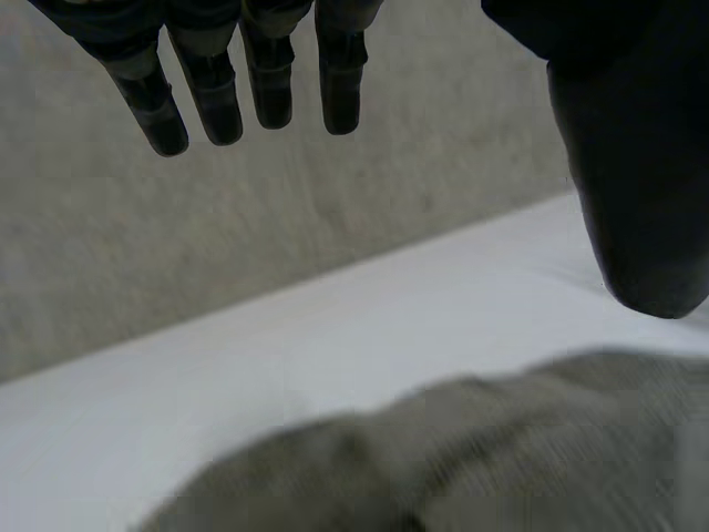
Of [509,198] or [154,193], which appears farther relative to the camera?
[509,198]

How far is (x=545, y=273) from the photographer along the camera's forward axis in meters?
0.574

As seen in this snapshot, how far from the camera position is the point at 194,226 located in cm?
66.3

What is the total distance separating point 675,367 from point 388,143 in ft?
1.742

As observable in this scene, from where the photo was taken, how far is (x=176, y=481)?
352 millimetres

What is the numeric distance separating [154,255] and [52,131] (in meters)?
0.207

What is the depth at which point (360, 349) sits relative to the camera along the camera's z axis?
49.0cm

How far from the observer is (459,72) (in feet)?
2.446

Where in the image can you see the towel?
[532, 456]

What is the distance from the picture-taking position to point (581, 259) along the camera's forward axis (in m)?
0.589

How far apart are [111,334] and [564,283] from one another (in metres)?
0.649

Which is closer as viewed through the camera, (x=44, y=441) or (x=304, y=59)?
(x=44, y=441)

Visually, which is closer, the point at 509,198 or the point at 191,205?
the point at 191,205

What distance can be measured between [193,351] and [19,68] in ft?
1.375

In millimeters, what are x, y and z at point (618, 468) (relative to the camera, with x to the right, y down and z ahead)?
(163, 123, 267)

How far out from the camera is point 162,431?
0.424m

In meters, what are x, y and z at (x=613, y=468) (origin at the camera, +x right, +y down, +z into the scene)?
(0.160, 0.123, 0.268)

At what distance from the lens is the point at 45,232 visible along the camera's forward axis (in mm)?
597
